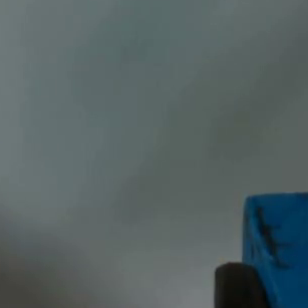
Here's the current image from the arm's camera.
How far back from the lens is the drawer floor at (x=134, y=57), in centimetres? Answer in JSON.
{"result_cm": 27.0}
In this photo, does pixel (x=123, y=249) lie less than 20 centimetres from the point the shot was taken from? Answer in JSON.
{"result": false}
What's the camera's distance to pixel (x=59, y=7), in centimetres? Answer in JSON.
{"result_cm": 27.3}
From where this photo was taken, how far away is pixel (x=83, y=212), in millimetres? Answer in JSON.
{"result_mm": 257}
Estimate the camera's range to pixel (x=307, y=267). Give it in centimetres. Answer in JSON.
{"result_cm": 10.0}
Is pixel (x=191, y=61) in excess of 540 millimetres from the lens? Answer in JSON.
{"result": false}
